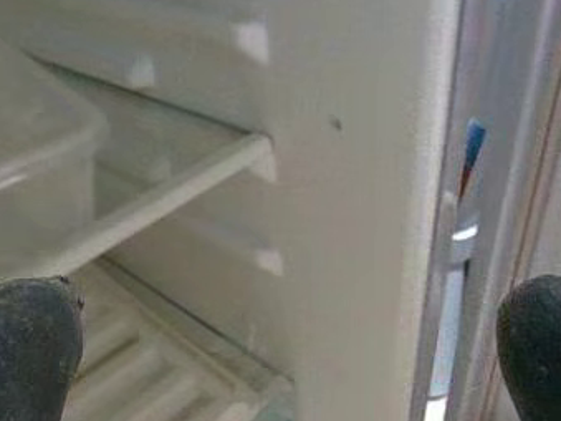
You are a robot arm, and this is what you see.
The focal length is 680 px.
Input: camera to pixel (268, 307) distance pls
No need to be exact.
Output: 0.43 metres
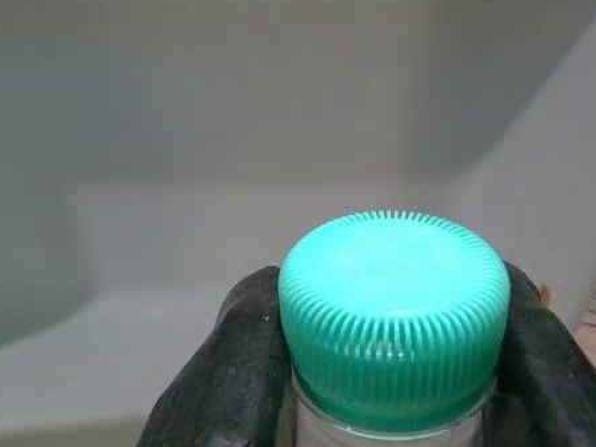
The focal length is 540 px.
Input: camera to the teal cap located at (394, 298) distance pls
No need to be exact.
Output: 0.07 metres
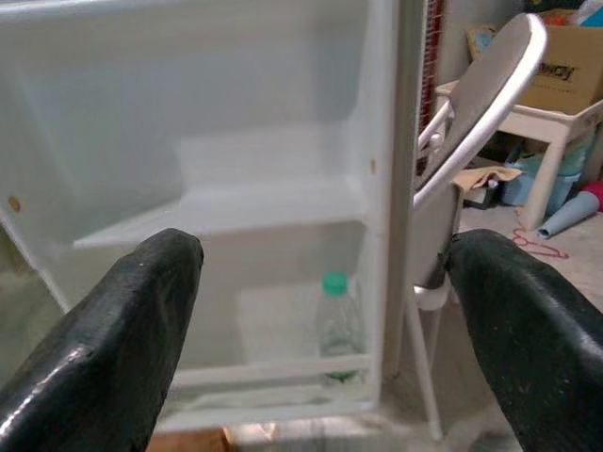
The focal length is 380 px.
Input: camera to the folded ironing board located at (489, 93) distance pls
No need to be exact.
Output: 0.46 metres
